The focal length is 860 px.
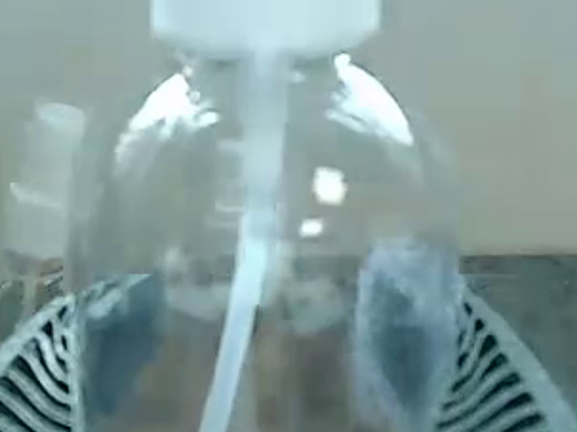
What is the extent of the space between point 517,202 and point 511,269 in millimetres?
35

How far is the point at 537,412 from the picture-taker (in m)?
0.117

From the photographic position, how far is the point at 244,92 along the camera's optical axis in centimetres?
11.8

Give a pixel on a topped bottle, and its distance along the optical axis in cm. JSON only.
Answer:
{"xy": [305, 170], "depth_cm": 12.0}

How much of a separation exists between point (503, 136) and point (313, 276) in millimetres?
316

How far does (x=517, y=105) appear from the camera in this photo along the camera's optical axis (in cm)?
41.0

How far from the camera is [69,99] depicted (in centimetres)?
37.4

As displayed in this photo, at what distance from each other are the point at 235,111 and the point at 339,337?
0.118 ft

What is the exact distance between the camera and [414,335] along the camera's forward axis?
13.0 centimetres

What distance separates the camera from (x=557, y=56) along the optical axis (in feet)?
1.310

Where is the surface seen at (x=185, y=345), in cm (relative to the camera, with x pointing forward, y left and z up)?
(12.7, 1.5, -1.9)

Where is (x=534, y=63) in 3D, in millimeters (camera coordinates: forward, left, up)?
(399, -116, 72)

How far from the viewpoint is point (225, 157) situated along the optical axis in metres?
0.120

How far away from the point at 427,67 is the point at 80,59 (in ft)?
0.512

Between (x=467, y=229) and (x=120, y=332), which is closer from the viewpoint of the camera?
(x=120, y=332)

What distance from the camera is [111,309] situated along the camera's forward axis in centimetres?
13.1
